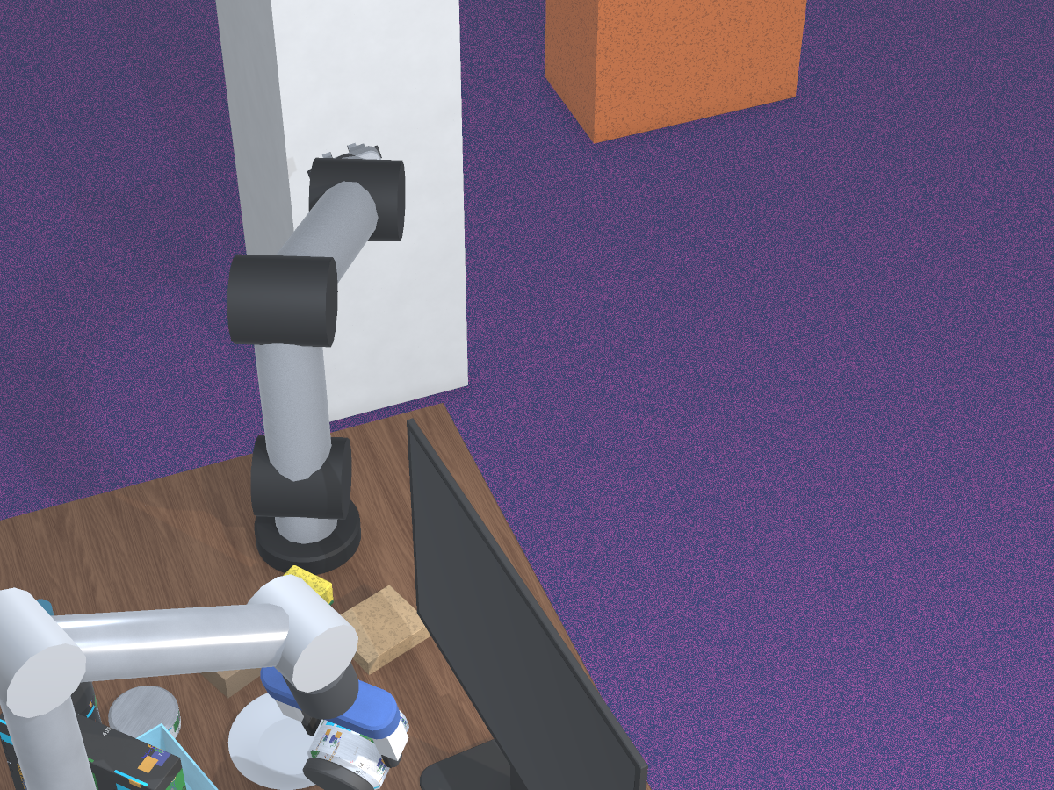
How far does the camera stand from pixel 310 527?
2.524m

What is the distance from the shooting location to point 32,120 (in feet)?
14.717

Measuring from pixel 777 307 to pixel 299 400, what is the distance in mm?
1820

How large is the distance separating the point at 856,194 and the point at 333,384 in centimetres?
134.0

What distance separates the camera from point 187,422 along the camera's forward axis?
3.732m

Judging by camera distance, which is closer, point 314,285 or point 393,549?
point 314,285

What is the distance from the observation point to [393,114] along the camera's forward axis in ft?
10.877

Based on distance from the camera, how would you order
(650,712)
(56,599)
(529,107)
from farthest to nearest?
(529,107), (650,712), (56,599)

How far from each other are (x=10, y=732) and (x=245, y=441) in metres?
2.099

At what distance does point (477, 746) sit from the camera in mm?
2331

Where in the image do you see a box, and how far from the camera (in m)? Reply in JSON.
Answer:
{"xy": [384, 628], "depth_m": 2.447}

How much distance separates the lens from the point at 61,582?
2538 millimetres

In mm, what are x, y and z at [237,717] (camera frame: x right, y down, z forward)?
(-355, 396, 2349)

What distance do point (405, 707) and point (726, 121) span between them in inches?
95.49

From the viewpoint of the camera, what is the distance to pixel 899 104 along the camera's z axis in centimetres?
454.6

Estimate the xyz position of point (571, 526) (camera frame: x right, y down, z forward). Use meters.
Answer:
(0.082, 0.242, 3.531)

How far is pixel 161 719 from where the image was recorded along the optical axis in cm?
232.8

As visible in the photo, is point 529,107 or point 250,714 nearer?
point 250,714
